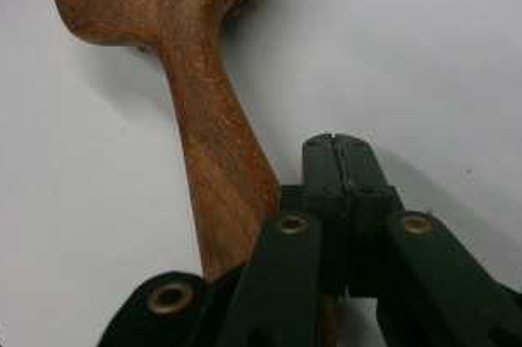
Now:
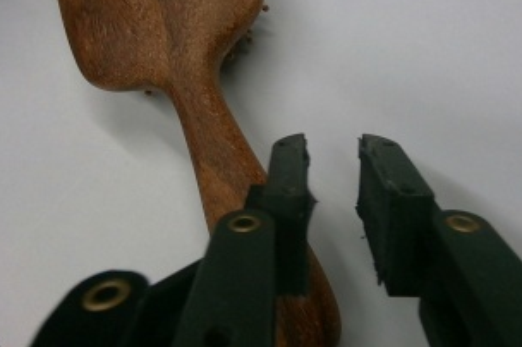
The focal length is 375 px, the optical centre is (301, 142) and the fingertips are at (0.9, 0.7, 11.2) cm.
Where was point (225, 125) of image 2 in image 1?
[220, 95]
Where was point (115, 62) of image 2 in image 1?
[98, 11]
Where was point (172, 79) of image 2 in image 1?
[162, 35]
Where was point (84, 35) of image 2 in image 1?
out of view
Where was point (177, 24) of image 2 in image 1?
out of view
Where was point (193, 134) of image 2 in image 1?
[182, 103]
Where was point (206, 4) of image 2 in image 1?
out of view
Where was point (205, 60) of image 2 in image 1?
[201, 15]
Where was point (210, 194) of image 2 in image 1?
[197, 175]
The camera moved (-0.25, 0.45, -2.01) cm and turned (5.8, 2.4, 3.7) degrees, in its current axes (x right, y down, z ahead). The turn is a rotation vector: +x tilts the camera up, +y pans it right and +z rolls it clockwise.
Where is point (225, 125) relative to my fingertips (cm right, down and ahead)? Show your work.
In image 1: (220, 95)
Lens distortion: small
With the camera's turn undone = (220, 95) rotated by (-5.8, -2.4, -3.7) degrees = (202, 139)
Parallax in x = 202 - 225 = -23 px
Pixels from centre = 202 - 301 = -99 px
Depth = (focal length * move right - pixels from centre * move ahead) / parallax = (375 * (-0.25) - (-99) * (-2.01)) / (-23) = (-93.75 - 198.99) / (-23) = -292.74 / (-23) = 12.7 cm
Right of the camera = (x - centre x) * depth / focal length = (225 - 301) * 12.7 / 375 = -2.6 cm
Down from the camera = (y - centre y) * depth / focal length = (125 - 142) * 12.7 / 375 = -0.6 cm
Offset = (right, down, depth) - fingertips = (-2.6, -0.6, 12.7) - (0.9, 0.7, 11.2) = (-3.5, -1.3, 1.5) cm
Would closing now pinch that exact spot? no
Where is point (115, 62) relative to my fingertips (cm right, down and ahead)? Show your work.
In image 1: (98, 11)
Lens distortion: small
With the camera's turn undone = (98, 11) rotated by (-5.8, -2.4, -3.7) degrees = (76, 63)
Parallax in x = 76 - 115 = -39 px
Pixels from centre = 76 - 301 = -225 px
Depth = (focal length * move right - pixels from centre * move ahead) / parallax = (375 * (-0.25) - (-225) * (-2.01)) / (-39) = (-93.75 - 452.25) / (-39) = -546 / (-39) = 14.0 cm
Right of the camera = (x - centre x) * depth / focal length = (115 - 301) * 14.0 / 375 = -6.9 cm
Down from the camera = (y - centre y) * depth / focal length = (62 - 142) * 14.0 / 375 = -3.0 cm
Offset = (right, down, depth) - fingertips = (-6.9, -3.0, 14.0) - (0.9, 0.7, 11.2) = (-7.8, -3.7, 2.8) cm
Would closing now pinch that exact spot? no
